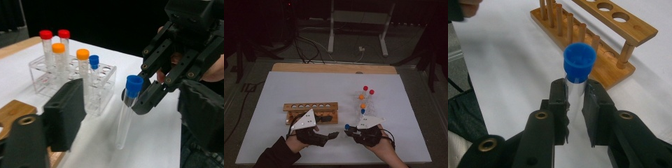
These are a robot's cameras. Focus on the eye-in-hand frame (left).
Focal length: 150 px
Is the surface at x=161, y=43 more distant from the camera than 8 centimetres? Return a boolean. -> true
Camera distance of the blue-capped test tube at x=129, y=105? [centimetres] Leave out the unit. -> 16.7
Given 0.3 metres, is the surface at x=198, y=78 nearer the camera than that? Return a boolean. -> true
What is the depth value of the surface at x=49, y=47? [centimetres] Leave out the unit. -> 30.2
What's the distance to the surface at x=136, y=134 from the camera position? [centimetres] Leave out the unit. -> 27.2
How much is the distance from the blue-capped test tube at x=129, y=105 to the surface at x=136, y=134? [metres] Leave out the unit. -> 0.127
